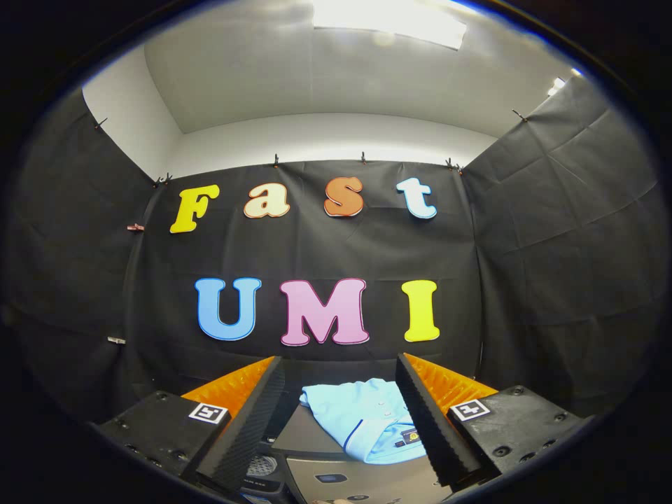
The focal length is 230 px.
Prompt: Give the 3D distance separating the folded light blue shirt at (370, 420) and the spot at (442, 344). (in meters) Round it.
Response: 0.67 m

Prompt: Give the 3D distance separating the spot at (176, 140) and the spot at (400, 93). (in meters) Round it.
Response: 2.58 m

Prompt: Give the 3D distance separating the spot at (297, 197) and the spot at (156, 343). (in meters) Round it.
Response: 1.14 m

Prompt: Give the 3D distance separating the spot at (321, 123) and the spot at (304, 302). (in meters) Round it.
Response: 2.16 m

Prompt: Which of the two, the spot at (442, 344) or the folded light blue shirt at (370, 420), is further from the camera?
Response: the spot at (442, 344)

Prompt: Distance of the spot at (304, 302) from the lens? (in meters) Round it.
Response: 0.91 m

